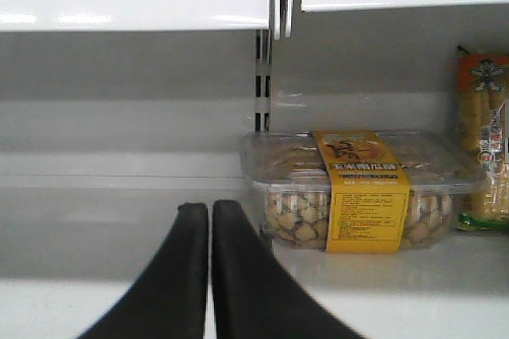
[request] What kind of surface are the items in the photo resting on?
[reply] A white shelf
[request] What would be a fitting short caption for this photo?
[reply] Packaged snacks on a store shelf
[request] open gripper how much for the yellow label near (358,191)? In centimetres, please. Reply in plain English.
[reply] It's about 7.2 centimeters across.
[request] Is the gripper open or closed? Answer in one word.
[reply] Closed
